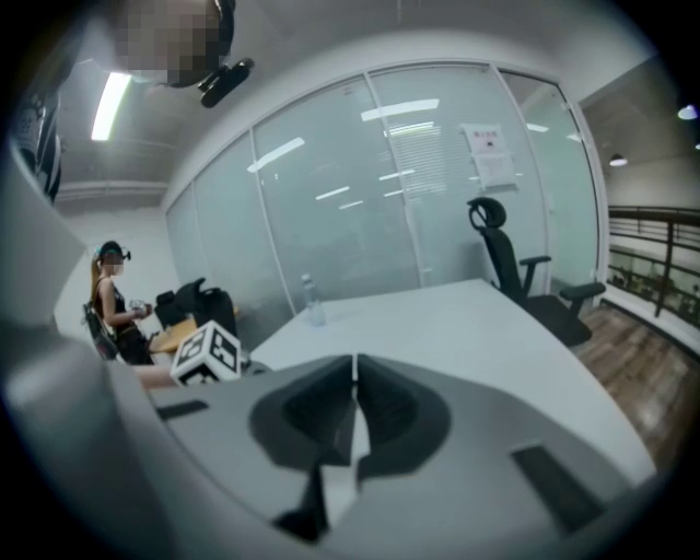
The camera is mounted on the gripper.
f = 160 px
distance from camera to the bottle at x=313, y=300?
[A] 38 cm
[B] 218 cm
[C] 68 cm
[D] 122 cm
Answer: C
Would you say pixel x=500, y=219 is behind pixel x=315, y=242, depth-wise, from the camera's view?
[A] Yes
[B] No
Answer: B
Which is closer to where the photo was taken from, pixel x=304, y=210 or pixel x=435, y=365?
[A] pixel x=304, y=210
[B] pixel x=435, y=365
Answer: B
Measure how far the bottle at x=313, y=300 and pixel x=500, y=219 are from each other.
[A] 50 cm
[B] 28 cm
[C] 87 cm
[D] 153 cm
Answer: C
